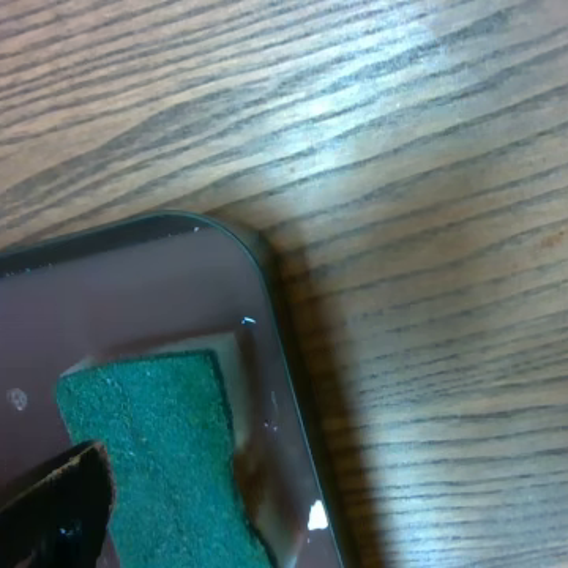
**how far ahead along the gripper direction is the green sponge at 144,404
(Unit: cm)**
5.7 centimetres

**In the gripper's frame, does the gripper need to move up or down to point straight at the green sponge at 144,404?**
down

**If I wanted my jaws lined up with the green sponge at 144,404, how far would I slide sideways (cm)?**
left by 6.6 centimetres

